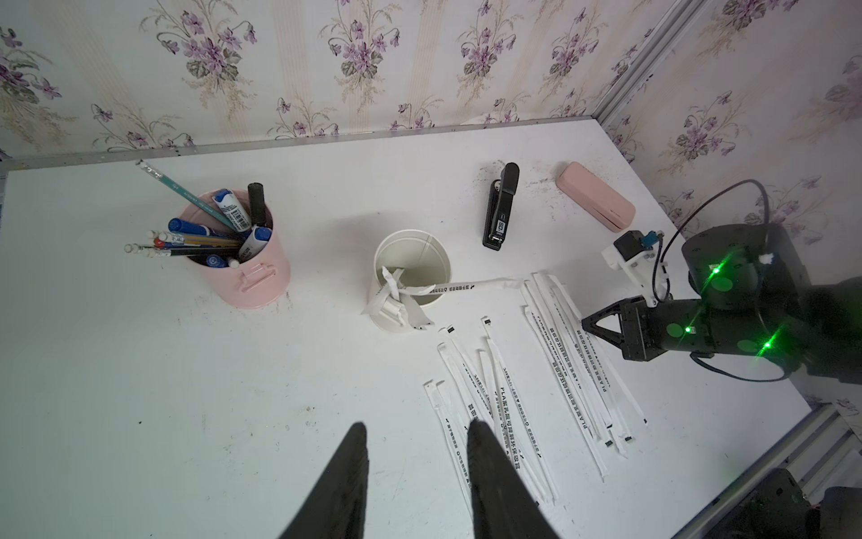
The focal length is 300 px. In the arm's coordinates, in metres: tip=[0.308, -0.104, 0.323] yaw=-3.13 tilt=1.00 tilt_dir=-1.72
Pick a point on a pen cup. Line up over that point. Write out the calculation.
Pen cup: pixel (261, 284)
Spot straight below the gripper: (363, 443)
Gap right in the picture ≈ -0.137 m
Gap up in the picture ≈ 0.154 m
Picture right, in the arm's axes = (cos(yaw), sin(yaw)) = (cos(-3.13), sin(-3.13)) = (-1.000, -0.012)
Picture up, in the arm's axes = (-sin(yaw), cos(yaw)) = (0.012, -1.000)
Move = gap right × picture right + gap up × picture up = -0.137 × (-1.000, -0.012) + 0.154 × (0.012, -1.000) = (0.139, -0.152) m
Target = tip + move = (0.308, -0.104) + (0.139, -0.152) = (0.447, -0.256) m
Distance to move = √(0.139² + (-0.152)²) = 0.206 m
Lined up before the move (within 0.02 m)? 0.206 ≥ 0.02, so no
